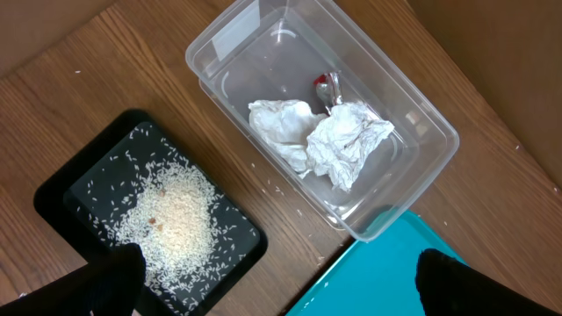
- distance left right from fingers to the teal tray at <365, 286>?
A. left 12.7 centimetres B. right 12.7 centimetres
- B
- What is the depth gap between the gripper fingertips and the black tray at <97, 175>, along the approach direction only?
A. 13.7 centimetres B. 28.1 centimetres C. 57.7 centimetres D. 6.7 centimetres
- B
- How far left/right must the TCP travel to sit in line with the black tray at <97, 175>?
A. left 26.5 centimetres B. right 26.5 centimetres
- A
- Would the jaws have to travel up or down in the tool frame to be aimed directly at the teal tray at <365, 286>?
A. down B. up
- A
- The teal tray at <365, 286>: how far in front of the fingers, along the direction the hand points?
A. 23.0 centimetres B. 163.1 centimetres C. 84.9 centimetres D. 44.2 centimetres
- A
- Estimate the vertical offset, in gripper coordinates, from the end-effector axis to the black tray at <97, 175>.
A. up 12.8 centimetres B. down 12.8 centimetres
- B
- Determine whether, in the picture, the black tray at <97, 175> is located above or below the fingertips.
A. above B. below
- A
